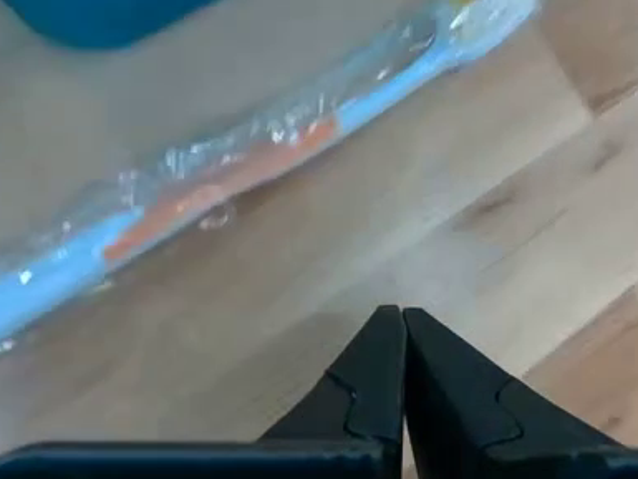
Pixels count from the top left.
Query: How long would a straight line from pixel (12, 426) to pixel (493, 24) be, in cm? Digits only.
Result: 14.8
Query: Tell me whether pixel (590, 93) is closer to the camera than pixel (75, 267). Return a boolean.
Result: false
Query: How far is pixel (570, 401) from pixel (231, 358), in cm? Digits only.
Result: 8.7
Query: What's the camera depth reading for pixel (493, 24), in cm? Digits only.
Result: 14.1
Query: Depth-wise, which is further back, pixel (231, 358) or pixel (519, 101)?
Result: pixel (519, 101)
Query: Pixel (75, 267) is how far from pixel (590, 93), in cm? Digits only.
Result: 13.9
